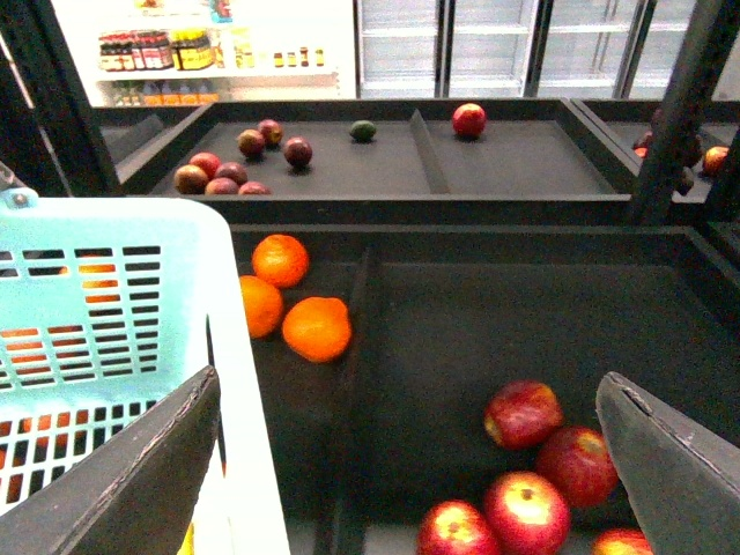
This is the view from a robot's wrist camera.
<question>For the gripper to line up with the red apple at pixel (527, 513), what vertical move in the gripper frame is needed? Reply in plain English.</question>
<answer>Measured in the wrist cam image, the red apple at pixel (527, 513)'s vertical distance from the end effector's aim line is 32.3 cm down.</answer>
<question>After going 38 cm forward, am I still short of the red apple at pixel (527, 513)?</question>
<answer>no</answer>
<question>How much does the wrist need to advance for the fingertips to be even with the basket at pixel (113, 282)? Reply in plain English.</question>
<answer>The forward offset of the basket from the gripper's fingertips along the gripper's axis is 20.3 cm.</answer>
